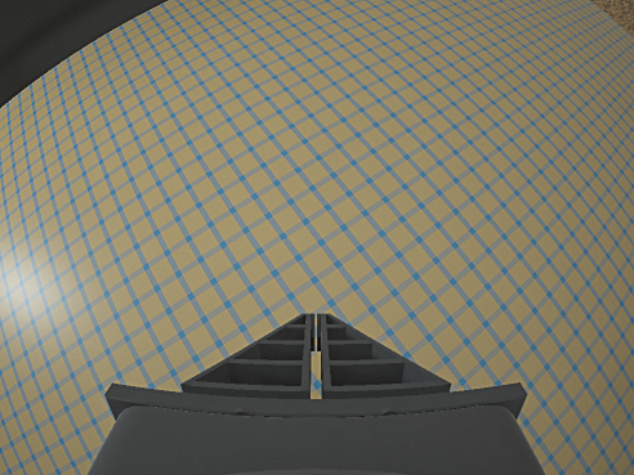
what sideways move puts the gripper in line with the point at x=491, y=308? 12.1 cm right
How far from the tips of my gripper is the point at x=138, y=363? around 15.6 cm
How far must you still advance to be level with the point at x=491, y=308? around 8.4 cm
